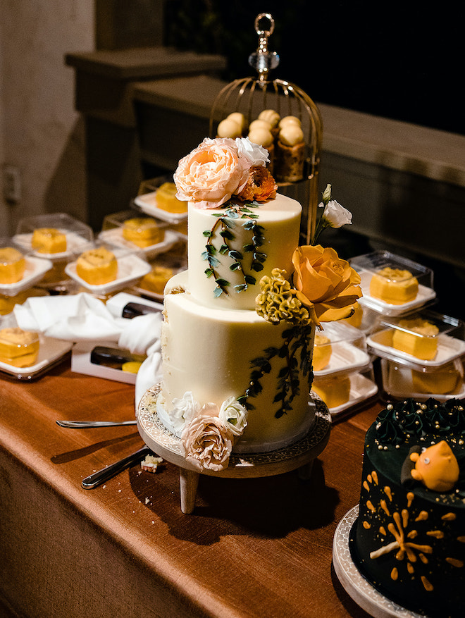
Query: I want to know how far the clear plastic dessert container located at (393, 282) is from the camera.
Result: Approx. 173.1 cm.
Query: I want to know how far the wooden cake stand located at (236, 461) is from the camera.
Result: Approx. 134.6 cm.
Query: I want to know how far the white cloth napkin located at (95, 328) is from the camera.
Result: Approx. 168.1 cm.
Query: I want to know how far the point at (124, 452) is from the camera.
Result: Approx. 150.6 cm.
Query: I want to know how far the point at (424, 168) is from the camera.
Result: Approx. 205.8 cm.
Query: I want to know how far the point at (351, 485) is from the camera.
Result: Approx. 146.6 cm.
